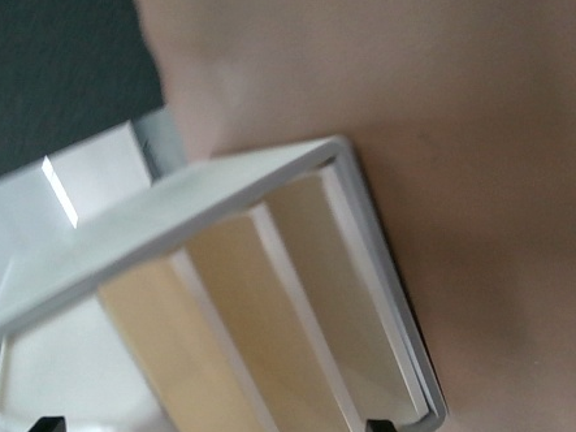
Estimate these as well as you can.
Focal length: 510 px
Operator: How far into the scene is point (360, 383), counting from the camera?
Robot: approx. 0.456 metres
Operator: State how much farther from the camera point (173, 214) is than point (30, 342).
Robot: approx. 0.072 metres
Operator: Which one is closer to the lens, point (346, 208) or point (512, 125), in this image?
Robot: point (512, 125)
